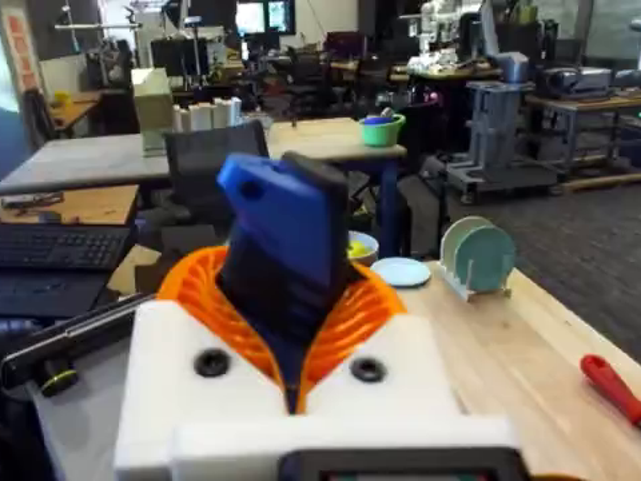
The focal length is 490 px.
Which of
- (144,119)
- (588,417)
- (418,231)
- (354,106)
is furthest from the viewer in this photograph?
(354,106)

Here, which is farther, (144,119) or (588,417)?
(144,119)

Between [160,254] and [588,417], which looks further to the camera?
[160,254]

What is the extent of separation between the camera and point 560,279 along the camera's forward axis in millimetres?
2744

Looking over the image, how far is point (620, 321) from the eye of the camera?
237.1cm

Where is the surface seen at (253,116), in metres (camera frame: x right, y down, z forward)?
(-0.378, -0.690, 2.694)

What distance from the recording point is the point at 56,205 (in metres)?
1.778

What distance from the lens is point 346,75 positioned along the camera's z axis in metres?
5.475

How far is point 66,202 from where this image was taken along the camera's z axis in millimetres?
1800

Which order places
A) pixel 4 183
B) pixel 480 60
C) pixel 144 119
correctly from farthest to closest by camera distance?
pixel 480 60 → pixel 144 119 → pixel 4 183

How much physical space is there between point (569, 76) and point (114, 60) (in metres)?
4.272

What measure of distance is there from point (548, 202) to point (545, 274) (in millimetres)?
1273

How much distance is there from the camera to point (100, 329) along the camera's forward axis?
27.1cm

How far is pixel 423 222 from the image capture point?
11.286ft

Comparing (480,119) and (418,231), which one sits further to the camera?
(480,119)

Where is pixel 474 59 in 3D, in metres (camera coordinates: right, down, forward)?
(1.422, -1.682, 4.619)

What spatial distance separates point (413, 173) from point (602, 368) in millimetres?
3093

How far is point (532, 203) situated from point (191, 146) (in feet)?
9.254

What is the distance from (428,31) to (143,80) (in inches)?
152.29

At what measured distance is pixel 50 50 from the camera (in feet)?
15.176

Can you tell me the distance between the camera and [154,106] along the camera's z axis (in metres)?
2.354

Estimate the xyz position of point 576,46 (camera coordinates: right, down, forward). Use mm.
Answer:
(2555, -1955, 5065)

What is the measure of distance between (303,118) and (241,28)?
1.462 meters
